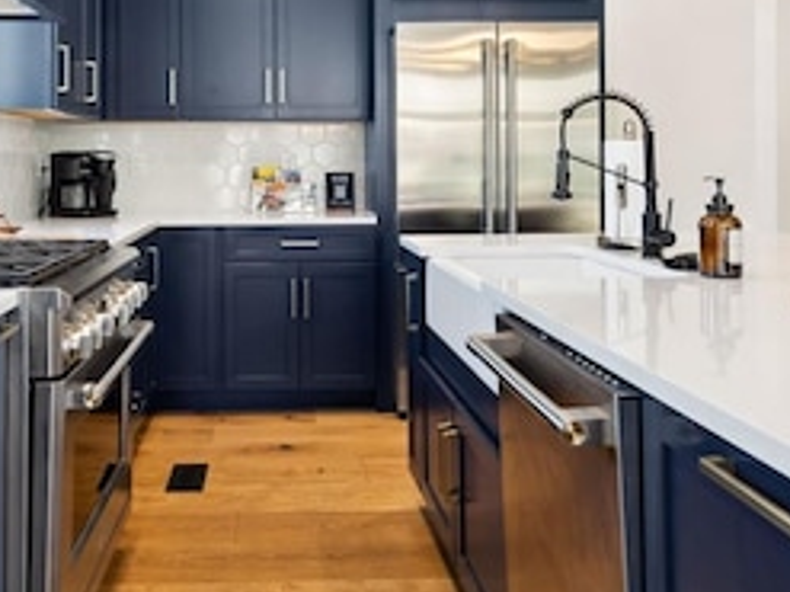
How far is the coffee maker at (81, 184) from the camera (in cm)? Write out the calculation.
Opposite edges: (46, 185), (116, 185)
Physical size ~ 32.8 cm
Size in the image = 116 - 46 = 70 px
Focal length ~ 970 px
Depth = focal length * physical size / size in the image = 970 * 32.8 / 70 = 454.5 cm
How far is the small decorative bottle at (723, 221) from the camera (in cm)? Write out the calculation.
Opposite edges: (721, 177), (720, 278)
Physical size ~ 19.4 cm
Size in the image = sqrt((721 - 720)**2 + (278 - 177)**2) = 101 px
Depth = focal length * physical size / size in the image = 970 * 19.4 / 101 = 186.3 cm
